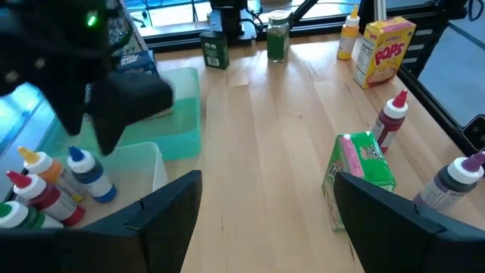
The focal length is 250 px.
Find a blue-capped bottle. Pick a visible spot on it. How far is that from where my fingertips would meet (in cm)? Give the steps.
Where the fingertips would meet: at (267, 181), depth ≈ 11.0 cm
Blue-capped bottle: at (86, 167), depth ≈ 32.1 cm
Ahead = object depth - fingertip depth = 32.1 - 11.0 = 21.1 cm
Right of the fingertips ≈ -21.9 cm
Down from the fingertips ≈ 1.9 cm
Distance = sqrt(ahead^2 + right^2 + down^2) = sqrt(21.1^2 + (-21.9)^2 + 1.9^2) = 30.5 cm
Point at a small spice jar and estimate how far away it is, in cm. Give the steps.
Position in the image: (278, 27)
Opposite edges: (267, 36), (288, 36)
Apparent size = 288 - 267 = 21 px
Real size ≈ 4.9 cm
Distance from the camera = focal length * real size / apparent size = 250 * 4.9 / 21 = 58.3 cm
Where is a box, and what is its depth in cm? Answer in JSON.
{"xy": [388, 34], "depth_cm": 43.3}
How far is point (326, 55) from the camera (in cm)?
60.9
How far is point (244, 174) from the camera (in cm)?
39.9
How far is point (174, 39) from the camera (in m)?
0.709
